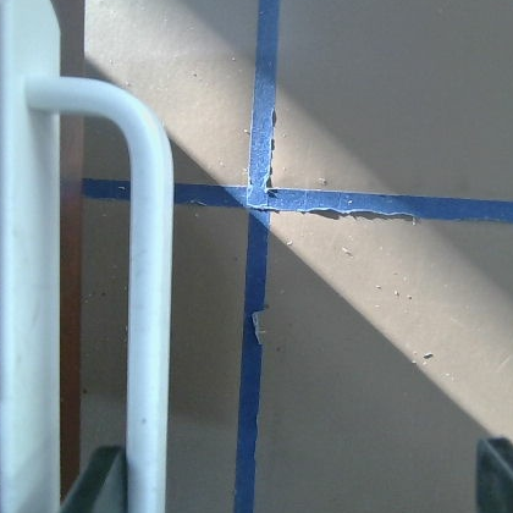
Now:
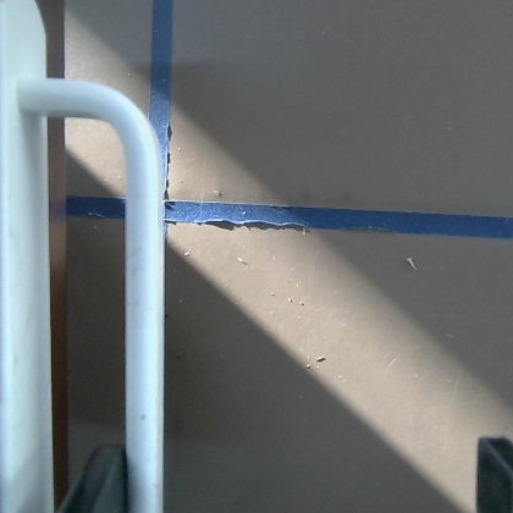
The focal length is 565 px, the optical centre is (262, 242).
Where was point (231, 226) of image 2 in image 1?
[336, 215]
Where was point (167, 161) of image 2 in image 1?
[271, 148]
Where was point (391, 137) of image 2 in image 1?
[512, 122]
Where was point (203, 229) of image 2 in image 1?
[307, 217]
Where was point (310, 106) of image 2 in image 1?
[424, 90]
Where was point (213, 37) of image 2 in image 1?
[321, 17]
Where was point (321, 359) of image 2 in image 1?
[429, 356]
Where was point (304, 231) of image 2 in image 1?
[414, 221]
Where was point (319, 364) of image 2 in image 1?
[426, 361]
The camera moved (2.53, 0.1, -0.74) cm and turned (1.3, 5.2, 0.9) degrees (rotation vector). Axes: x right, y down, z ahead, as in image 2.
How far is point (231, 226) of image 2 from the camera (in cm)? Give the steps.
In image 1: (336, 215)
Lens distortion: small
Without the rotation = (336, 215) rotated by (-1.3, -5.2, -0.9) degrees = (284, 227)
Parallax in x = 284 - 231 = 53 px
Pixels from centre = 284 - 262 = 22 px
Depth = (focal length * move right - pixels from centre * move ahead) / parallax = (565 * 2.53 - 22 * (-0.74)) / 53 = (1429.45 - (-16.28)) / 53 = 1445.73 / 53 = 27.3 cm
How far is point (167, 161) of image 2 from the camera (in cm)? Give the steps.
In image 1: (271, 148)
Lens distortion: small
Without the rotation = (271, 148) rotated by (-1.3, -5.2, -0.9) degrees = (218, 161)
Parallax in x = 218 - 167 = 51 px
Pixels from centre = 218 - 262 = -44 px
Depth = (focal length * move right - pixels from centre * move ahead) / parallax = (565 * 2.53 - (-44) * (-0.74)) / 51 = (1429.45 - 32.56) / 51 = 1396.89 / 51 = 27.4 cm
